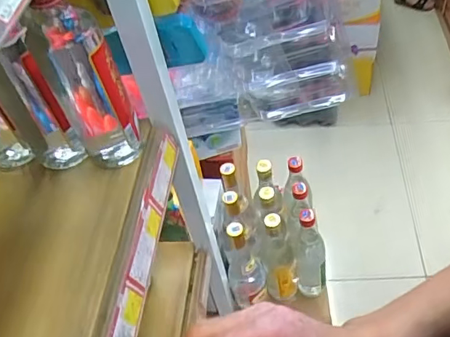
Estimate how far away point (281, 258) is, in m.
0.95
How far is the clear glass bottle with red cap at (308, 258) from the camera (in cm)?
98.3
